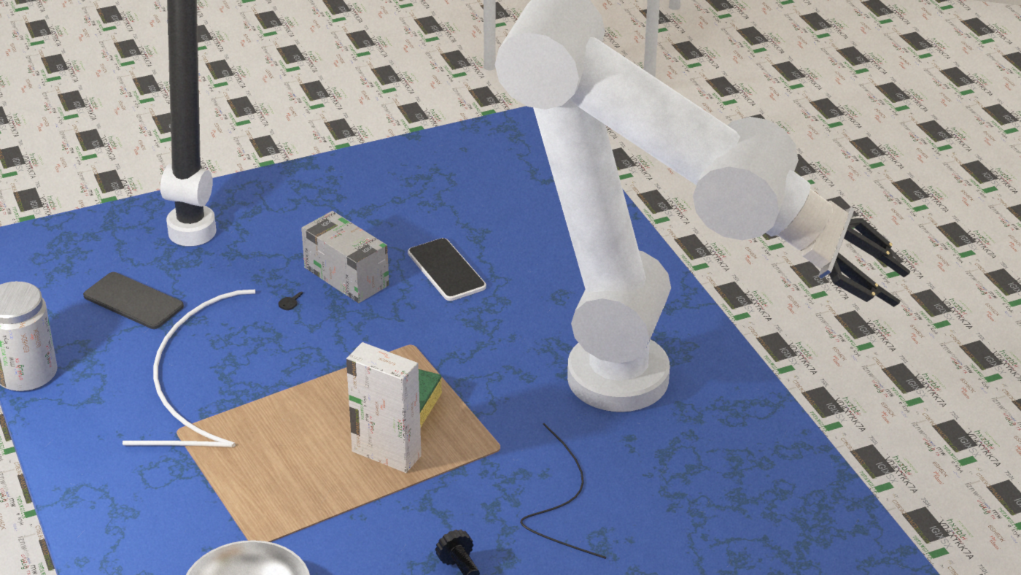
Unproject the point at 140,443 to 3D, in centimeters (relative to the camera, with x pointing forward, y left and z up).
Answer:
(263.4, 50.3, -21.2)

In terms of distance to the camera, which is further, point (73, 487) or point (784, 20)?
point (784, 20)

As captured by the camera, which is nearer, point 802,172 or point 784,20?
point 802,172

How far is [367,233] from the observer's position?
289.7 cm

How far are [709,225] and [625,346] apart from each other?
0.264 m

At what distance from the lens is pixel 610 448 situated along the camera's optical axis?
264.1cm

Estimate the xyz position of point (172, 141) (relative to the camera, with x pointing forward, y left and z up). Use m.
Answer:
(2.921, 0.509, 0.219)

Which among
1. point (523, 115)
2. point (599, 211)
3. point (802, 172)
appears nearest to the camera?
point (599, 211)

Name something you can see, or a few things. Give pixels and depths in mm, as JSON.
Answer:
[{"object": "bolt", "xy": [457, 551], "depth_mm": 2441}, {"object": "box", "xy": [345, 256], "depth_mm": 2856}]

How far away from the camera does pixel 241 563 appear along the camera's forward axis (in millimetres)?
2447

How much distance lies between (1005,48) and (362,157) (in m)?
2.074

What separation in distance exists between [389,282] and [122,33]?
2010 mm

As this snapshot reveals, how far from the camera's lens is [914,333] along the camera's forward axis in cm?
380.0

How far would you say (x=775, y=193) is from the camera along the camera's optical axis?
2386 millimetres

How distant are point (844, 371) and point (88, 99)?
1871 mm

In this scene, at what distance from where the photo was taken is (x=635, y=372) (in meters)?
2.698

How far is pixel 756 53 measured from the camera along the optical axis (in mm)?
4629

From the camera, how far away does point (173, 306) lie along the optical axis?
2.870m
